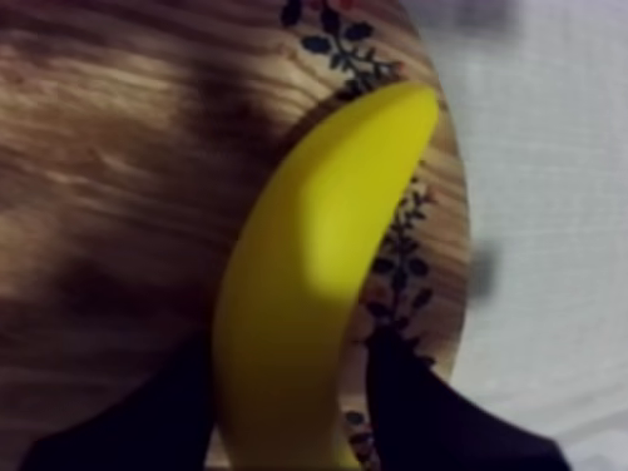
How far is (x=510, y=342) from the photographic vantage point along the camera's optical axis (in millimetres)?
173

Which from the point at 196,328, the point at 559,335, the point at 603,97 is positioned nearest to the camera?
the point at 196,328

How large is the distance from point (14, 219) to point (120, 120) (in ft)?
0.124

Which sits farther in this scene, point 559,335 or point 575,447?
point 575,447

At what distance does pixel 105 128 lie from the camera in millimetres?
109

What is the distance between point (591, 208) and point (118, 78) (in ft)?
0.558

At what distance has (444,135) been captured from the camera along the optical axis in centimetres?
12.9

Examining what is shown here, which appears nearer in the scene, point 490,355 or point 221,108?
point 221,108

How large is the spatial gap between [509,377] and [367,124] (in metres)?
0.126

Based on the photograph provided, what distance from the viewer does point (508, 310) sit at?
0.168m

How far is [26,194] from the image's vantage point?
10.7 centimetres

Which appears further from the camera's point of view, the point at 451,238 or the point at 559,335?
the point at 559,335

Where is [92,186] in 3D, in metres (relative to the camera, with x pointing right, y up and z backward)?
(-0.055, 0.012, -0.112)

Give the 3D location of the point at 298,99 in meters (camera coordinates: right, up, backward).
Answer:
(-0.004, 0.034, -0.119)

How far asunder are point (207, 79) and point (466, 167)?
8.2 centimetres

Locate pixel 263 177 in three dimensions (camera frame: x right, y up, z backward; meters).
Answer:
(-0.013, 0.015, -0.124)

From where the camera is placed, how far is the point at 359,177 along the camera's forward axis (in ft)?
0.344

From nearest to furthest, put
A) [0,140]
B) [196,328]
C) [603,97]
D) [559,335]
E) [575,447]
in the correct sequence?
1. [0,140]
2. [196,328]
3. [603,97]
4. [559,335]
5. [575,447]

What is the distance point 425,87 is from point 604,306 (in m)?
0.140

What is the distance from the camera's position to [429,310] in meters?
0.143

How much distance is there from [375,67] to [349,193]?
3.9 cm

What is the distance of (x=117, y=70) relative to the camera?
106mm

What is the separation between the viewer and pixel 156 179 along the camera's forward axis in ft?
0.383
